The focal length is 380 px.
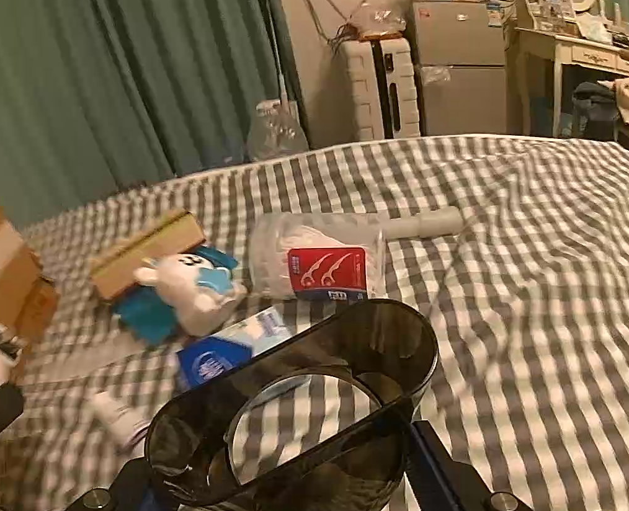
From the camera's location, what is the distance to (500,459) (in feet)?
0.523

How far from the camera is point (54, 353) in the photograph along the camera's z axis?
284 mm

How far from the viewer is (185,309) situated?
24.4cm

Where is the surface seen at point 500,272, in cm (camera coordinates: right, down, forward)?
(13.2, 0.8, 25.1)

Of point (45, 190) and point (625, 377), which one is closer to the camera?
point (625, 377)

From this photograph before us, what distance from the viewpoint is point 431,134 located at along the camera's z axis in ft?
5.029

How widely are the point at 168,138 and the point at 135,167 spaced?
9.87 inches

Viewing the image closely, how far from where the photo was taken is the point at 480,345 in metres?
0.195

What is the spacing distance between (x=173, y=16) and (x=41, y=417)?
197.2 centimetres

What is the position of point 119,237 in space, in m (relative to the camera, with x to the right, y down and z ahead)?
(-0.220, -0.027, 0.397)

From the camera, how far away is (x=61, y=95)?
4.169 ft

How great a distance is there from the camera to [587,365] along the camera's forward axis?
0.184 metres

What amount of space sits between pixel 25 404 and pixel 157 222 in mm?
202

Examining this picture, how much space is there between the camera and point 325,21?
62.48 inches

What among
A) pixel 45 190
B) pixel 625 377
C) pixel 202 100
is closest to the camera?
pixel 625 377

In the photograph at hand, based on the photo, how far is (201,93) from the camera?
183.7 centimetres

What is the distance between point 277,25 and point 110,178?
1081 millimetres

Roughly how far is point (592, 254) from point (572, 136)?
1562 mm

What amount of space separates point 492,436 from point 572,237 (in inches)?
7.40

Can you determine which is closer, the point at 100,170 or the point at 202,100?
the point at 100,170

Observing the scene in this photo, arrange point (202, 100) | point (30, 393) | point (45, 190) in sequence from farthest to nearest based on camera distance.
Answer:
point (202, 100) → point (45, 190) → point (30, 393)

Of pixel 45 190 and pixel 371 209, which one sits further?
pixel 45 190

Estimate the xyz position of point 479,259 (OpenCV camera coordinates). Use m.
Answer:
(0.120, -0.001, 0.261)
